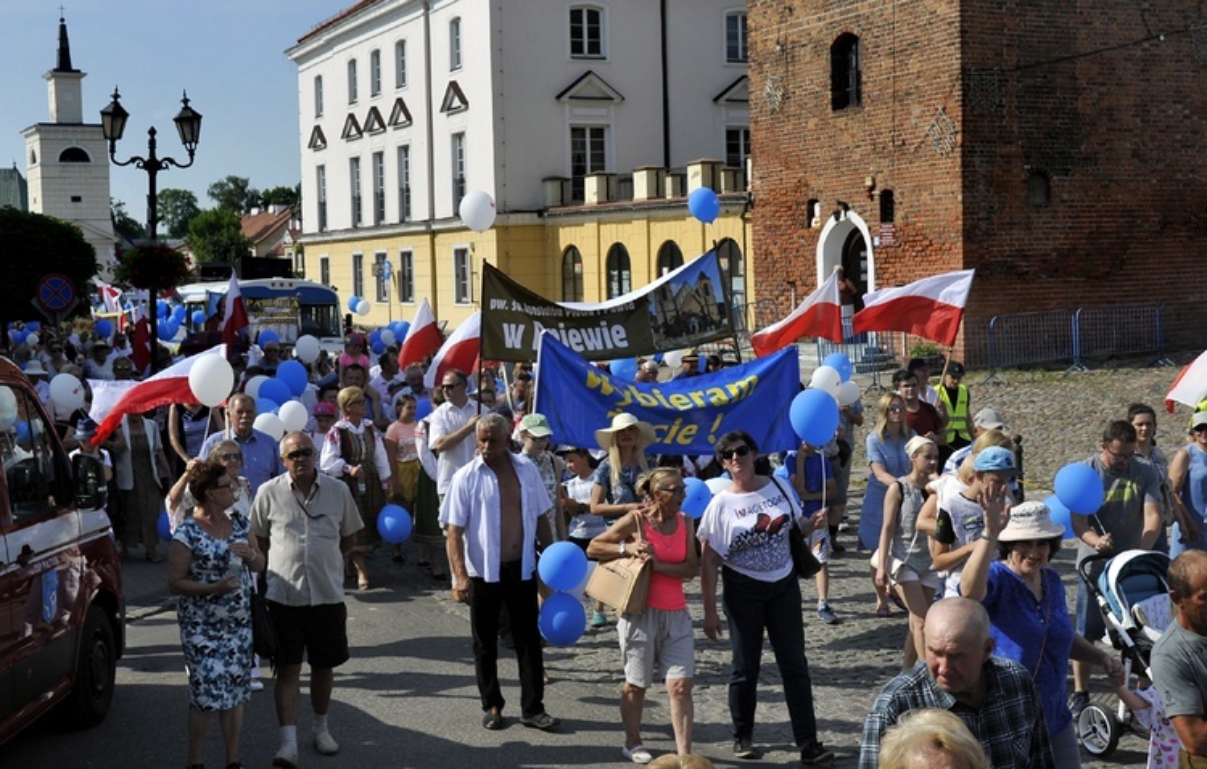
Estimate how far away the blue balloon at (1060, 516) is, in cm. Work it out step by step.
Opposite edges: (1051, 494), (1071, 538)
Actual size ≈ 27.9 cm
Apparent size = √((1071 - 1051)² + (538 - 494)²) = 48 px
Focal length ≈ 1490 px
Distance = focal length · actual size / apparent size = 1490 · 27.9 / 48 = 866.1 cm
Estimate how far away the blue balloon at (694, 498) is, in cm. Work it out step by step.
Opposite edges: (696, 477), (696, 520)
Actual size ≈ 29.1 cm
Apparent size = 520 - 477 = 43 px
Distance = focal length · actual size / apparent size = 1490 · 29.1 / 43 = 1008.3 cm
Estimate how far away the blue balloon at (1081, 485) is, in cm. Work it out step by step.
Opposite edges: (1079, 462), (1079, 515)
Actual size ≈ 29.4 cm
Apparent size = 515 - 462 = 53 px
Distance = focal length · actual size / apparent size = 1490 · 29.4 / 53 = 826.5 cm
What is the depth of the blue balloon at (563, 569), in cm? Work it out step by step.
Opposite edges: (563, 540), (563, 592)
Actual size ≈ 29.6 cm
Apparent size = 592 - 540 = 52 px
Distance = focal length · actual size / apparent size = 1490 · 29.6 / 52 = 848.2 cm
